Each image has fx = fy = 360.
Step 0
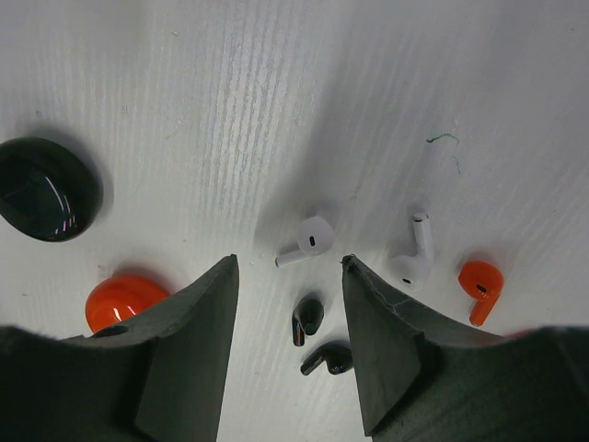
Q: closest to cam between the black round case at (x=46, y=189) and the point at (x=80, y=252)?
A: The black round case at (x=46, y=189).
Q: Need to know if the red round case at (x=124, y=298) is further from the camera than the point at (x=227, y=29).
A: Yes.
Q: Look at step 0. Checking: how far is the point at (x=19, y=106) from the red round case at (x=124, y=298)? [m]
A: 0.097 metres.
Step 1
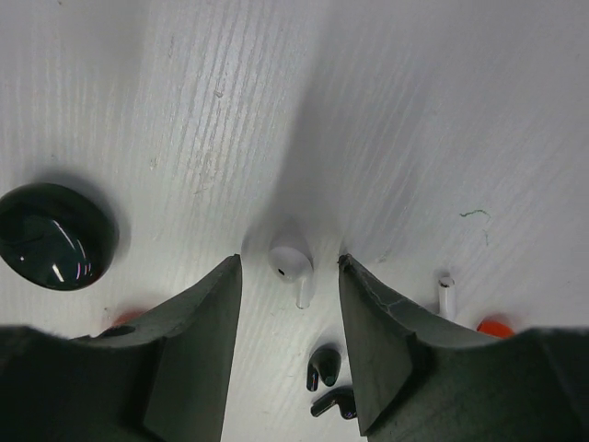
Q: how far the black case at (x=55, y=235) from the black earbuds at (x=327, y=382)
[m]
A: 0.133 metres.
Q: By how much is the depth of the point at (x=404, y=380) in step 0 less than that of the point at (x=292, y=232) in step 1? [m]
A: 0.080 metres.
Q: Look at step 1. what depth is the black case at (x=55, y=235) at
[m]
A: 0.141 metres.
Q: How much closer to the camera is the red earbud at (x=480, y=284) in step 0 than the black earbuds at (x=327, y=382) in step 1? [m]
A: 0.027 metres.
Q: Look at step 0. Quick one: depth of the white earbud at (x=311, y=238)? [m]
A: 0.153 metres.
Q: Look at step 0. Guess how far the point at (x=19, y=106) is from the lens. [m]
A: 0.155 metres.
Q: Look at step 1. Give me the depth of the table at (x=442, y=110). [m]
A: 0.118 metres.
